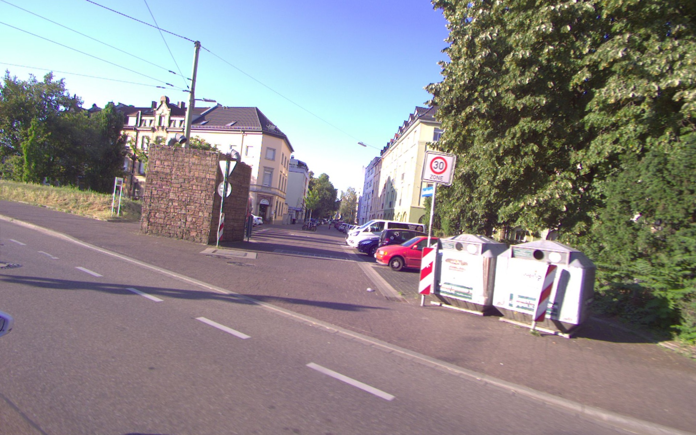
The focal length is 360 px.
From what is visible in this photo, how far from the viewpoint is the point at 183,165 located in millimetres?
14077

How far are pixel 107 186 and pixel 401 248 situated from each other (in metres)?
37.5

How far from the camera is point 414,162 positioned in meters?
42.2

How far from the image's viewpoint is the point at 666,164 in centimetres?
784

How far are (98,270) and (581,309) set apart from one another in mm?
9162

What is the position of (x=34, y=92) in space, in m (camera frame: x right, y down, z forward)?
(-32.78, -13.50, 37.23)

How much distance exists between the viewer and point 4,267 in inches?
253

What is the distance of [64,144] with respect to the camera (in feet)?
132

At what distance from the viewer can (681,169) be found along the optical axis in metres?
7.23

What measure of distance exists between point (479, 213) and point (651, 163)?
6.80 metres

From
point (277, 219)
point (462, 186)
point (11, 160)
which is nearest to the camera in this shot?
point (462, 186)

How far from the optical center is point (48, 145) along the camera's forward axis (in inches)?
1500

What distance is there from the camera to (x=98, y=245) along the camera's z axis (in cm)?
1029

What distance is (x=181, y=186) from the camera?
46.1ft

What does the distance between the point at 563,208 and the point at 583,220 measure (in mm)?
932

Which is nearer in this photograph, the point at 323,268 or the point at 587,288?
the point at 587,288

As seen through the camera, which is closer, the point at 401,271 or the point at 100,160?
the point at 401,271

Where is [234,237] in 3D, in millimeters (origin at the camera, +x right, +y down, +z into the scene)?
(-5234, 438, 16276)

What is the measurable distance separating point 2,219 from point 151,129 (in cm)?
4510

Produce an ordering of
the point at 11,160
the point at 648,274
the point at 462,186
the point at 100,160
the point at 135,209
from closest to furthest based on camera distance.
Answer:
the point at 648,274
the point at 462,186
the point at 135,209
the point at 11,160
the point at 100,160

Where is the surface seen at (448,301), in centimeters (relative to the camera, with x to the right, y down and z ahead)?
(219, 157, 790)

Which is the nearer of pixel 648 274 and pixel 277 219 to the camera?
pixel 648 274

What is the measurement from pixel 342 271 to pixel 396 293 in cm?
308
